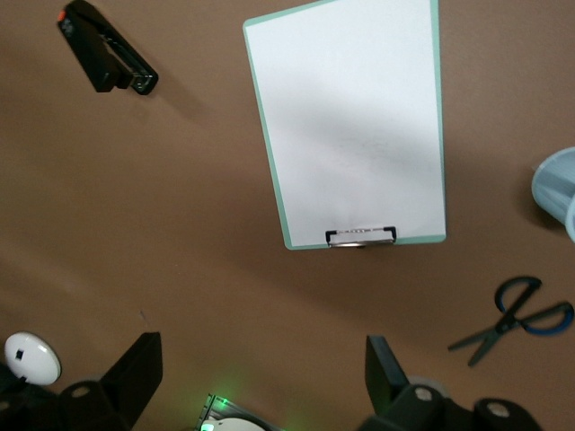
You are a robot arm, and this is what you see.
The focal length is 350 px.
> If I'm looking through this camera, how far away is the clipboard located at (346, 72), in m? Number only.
0.415
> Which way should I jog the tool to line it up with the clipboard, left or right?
right
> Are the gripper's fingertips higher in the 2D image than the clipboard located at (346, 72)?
no
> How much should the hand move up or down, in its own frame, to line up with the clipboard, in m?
up: 0.203
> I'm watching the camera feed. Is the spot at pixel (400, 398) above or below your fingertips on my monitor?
below
